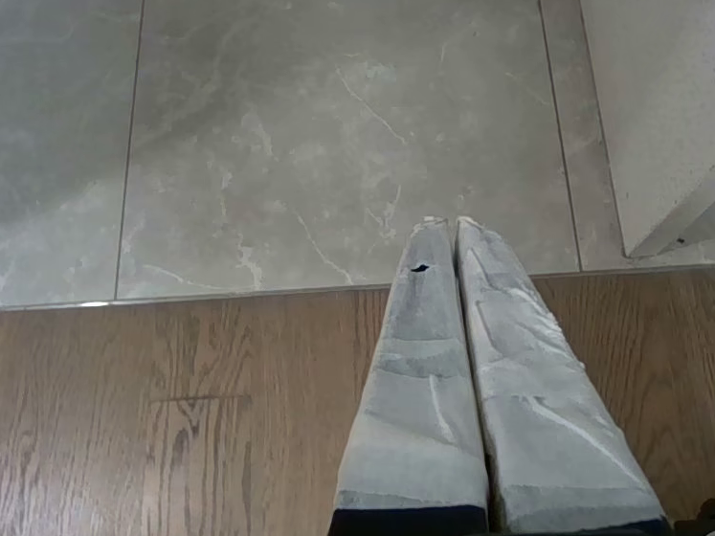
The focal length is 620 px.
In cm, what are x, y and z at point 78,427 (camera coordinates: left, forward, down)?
(34.4, 78.7, 19.8)

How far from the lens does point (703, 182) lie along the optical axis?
1.894ft

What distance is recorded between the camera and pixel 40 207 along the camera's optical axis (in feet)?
2.923

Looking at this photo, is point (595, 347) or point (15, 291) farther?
point (15, 291)

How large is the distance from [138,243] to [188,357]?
0.581ft

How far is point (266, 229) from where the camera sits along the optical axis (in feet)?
2.799

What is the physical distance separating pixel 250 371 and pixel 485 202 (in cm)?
38.2

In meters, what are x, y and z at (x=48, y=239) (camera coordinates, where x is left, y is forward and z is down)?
(0.420, 0.873, -0.038)

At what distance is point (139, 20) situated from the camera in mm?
986

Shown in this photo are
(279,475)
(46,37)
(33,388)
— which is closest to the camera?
(279,475)

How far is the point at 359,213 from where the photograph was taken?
2.789ft

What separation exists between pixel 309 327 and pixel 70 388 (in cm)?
30.9

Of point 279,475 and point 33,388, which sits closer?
point 279,475

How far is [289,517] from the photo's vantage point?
2.395 feet

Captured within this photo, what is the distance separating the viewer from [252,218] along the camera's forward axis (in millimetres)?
860

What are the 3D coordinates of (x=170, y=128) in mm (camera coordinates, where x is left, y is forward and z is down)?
(268, 917, -200)

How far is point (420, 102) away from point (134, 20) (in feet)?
1.535

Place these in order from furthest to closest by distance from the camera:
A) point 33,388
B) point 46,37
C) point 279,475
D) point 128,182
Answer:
point 46,37 → point 128,182 → point 33,388 → point 279,475

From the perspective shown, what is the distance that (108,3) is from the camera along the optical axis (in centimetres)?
100.1

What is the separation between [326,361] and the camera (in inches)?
31.02

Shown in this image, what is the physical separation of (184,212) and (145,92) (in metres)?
0.211

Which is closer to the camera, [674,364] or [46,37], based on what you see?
[674,364]

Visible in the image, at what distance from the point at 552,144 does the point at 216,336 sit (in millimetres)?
527
